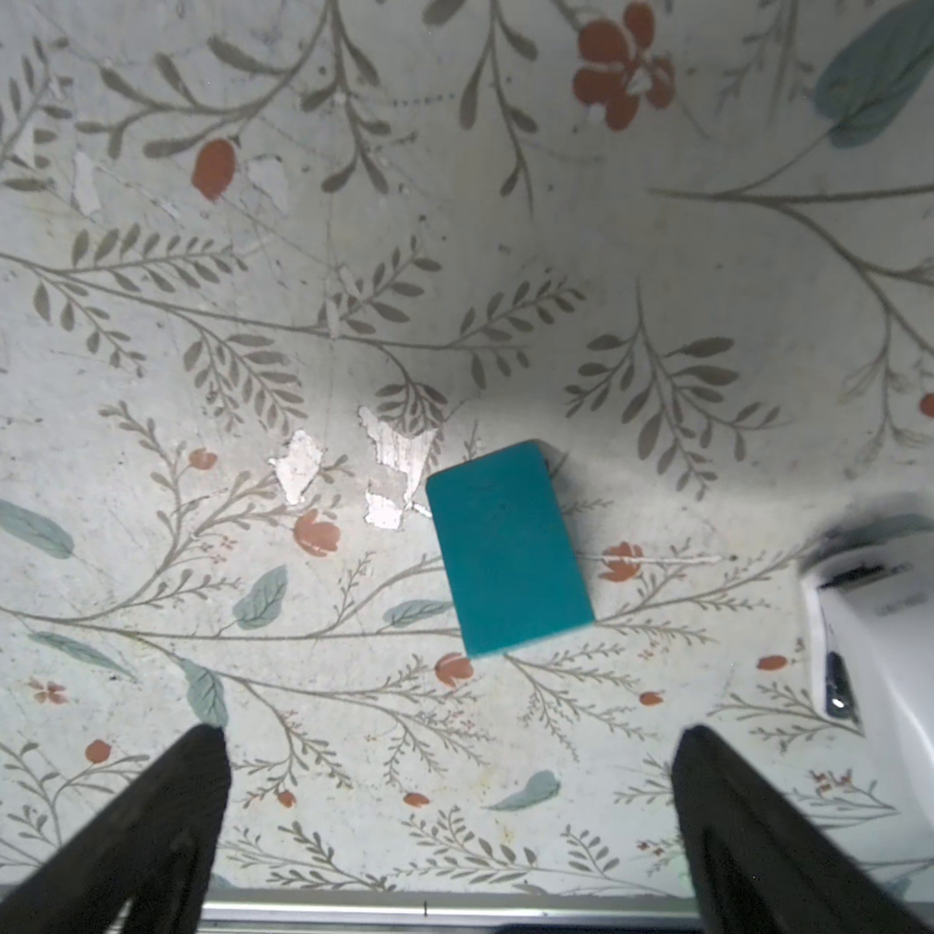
How far do I shift left or right to line up with the teal block, in inches? Answer in a sentence.

I'd say 0.6 in right.

you need to point at the teal block - up or down in your camera picture? Tell me briefly.

In the picture, up.

How much reach is still needed along the approach axis to get level with the teal block, in inches? Tell me briefly.

Looks like 1.2 in.

